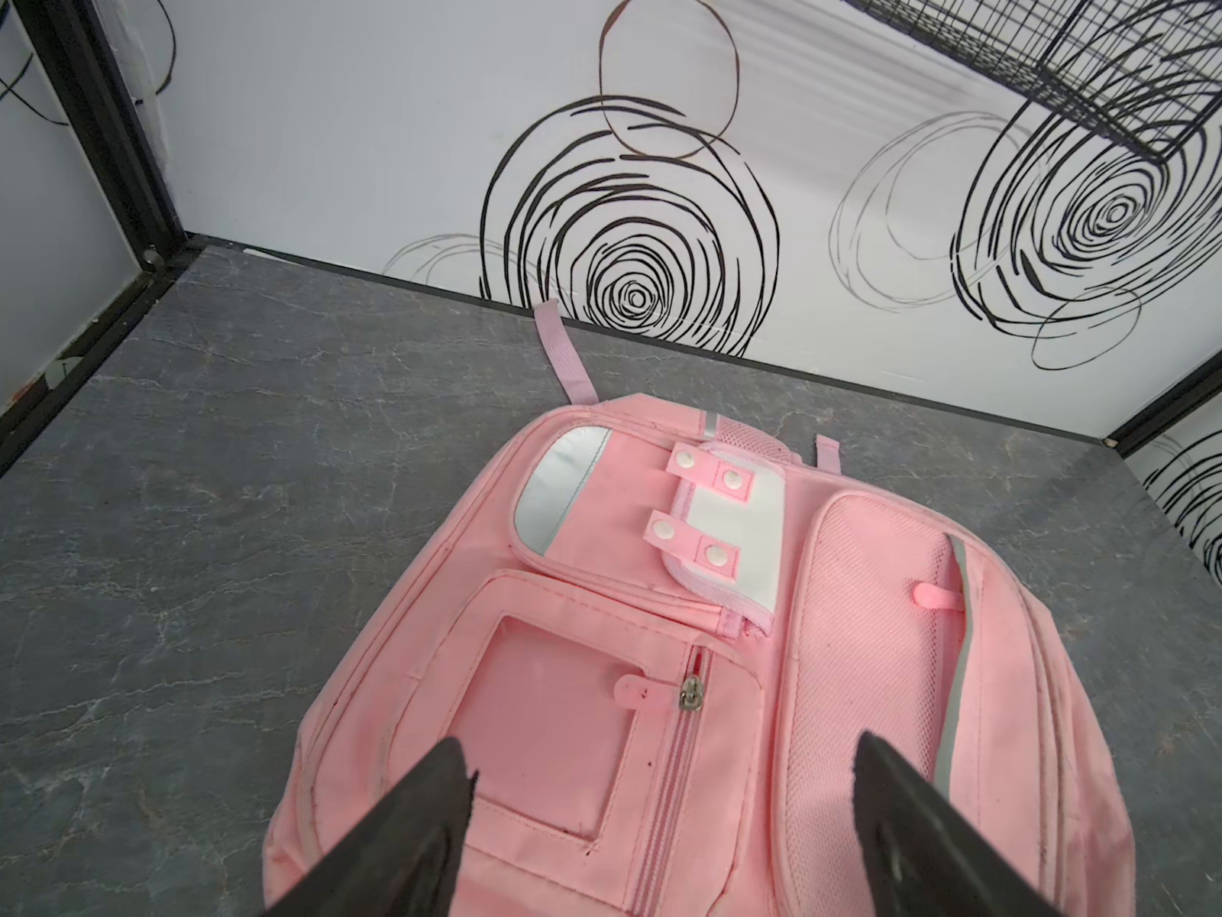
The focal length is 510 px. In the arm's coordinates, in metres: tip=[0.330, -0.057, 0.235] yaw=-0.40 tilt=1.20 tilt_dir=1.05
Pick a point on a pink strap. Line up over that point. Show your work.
Pink strap: at (559, 348)
Where the gripper would land: (543, 861)
Gap right in the image ≈ -0.031 m (as if seen from straight overhead; perspective puts the point's pixel right of the landing spot)
Gap up in the image ≈ 0.389 m
Image right, in the arm's axes = (cos(yaw), sin(yaw)) = (cos(-0.40), sin(-0.40)) = (0.921, -0.389)
Image up, in the arm's axes = (-sin(yaw), cos(yaw)) = (0.389, 0.921)
Move = gap right × image right + gap up × image up = -0.031 × (0.921, -0.389) + 0.389 × (0.389, 0.921) = (0.123, 0.370) m
New position = tip + move = (0.330, -0.057) + (0.123, 0.370) = (0.453, 0.313) m
Distance to move = √(0.123² + 0.370²) = 0.390 m
Lined up before moving (within 0.02 m)? 0.390 ≥ 0.02, so no
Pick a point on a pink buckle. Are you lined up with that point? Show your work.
Pink buckle: at (671, 533)
Where the gripper would land: (543, 861)
Gap right in the image ≈ 0.048 m
Gap up in the image ≈ 0.142 m
Image right, in the arm's axes = (cos(yaw), sin(yaw)) = (cos(-0.40), sin(-0.40)) = (0.921, -0.389)
Image up, in the arm's axes = (-sin(yaw), cos(yaw)) = (0.389, 0.921)
Move = gap right × image right + gap up × image up = 0.048 × (0.921, -0.389) + 0.142 × (0.389, 0.921) = (0.099, 0.112) m
New position = tip + move = (0.330, -0.057) + (0.099, 0.112) = (0.429, 0.055) m
Distance to move = √(0.099² + 0.112²) = 0.149 m
Lined up (within 0.02 m)? 0.149 ≥ 0.02, so no
